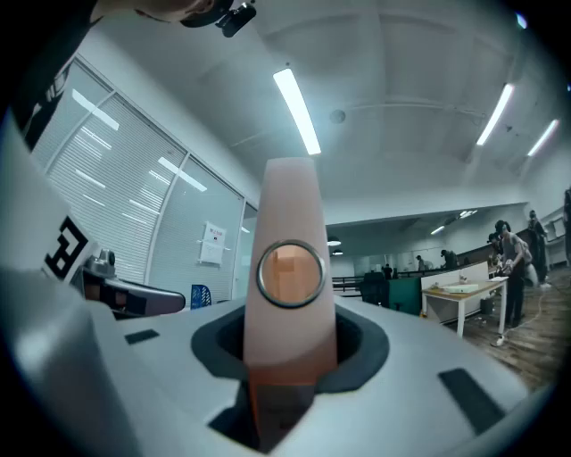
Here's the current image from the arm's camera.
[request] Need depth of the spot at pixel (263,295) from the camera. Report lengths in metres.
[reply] Approximately 0.065 m
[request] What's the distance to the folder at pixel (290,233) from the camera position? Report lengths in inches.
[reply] Approximately 3.1 in
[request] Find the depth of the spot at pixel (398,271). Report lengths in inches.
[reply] Approximately 171.6 in
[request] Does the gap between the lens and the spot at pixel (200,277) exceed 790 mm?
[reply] Yes
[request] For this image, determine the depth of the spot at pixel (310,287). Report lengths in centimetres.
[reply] Approximately 6.7 cm
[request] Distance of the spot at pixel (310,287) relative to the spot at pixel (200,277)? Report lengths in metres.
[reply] Approximately 1.682 m
